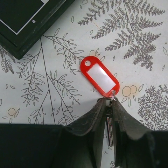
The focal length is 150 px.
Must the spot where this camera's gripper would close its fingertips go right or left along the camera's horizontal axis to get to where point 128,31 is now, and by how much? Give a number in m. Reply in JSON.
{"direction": "right", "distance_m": 0.023}

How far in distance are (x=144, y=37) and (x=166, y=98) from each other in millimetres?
71

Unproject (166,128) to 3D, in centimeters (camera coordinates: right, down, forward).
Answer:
(9.0, 5.0, 15.2)

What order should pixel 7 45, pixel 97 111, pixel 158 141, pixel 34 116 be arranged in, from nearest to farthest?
pixel 158 141
pixel 97 111
pixel 7 45
pixel 34 116

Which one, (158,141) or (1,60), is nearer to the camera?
(158,141)

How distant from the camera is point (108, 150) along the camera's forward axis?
157 mm

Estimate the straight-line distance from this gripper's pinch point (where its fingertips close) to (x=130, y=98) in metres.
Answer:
0.027

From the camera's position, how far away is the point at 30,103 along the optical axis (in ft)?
0.529

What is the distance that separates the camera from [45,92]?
0.525 ft

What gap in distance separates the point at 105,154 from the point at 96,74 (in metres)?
0.085

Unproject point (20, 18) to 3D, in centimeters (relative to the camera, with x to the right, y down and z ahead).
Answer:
(-5.3, -5.6, 13.9)

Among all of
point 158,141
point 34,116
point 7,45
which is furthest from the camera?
point 34,116

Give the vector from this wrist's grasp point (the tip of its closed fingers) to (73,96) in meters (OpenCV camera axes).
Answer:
(-0.033, -0.008, 0.011)

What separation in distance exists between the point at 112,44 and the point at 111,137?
0.098 m

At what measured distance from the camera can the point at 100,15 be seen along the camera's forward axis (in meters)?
0.154

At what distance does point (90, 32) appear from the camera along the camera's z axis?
0.156m

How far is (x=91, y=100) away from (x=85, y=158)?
0.094 m

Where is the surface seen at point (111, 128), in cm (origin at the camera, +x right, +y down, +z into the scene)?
(2.9, 4.7, 15.3)

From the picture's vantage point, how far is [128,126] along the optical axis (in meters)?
0.079

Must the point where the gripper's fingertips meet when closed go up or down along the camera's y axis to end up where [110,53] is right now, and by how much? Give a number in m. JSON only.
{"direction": "up", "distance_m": 0.051}

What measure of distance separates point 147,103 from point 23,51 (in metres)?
0.129

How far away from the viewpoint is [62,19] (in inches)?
6.19

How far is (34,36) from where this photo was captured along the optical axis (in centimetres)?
13.7

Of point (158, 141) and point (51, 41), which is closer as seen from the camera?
point (158, 141)

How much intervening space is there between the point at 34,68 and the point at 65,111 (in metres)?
0.053

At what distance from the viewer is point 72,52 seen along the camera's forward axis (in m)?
0.157

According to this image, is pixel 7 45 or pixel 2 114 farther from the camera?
pixel 2 114
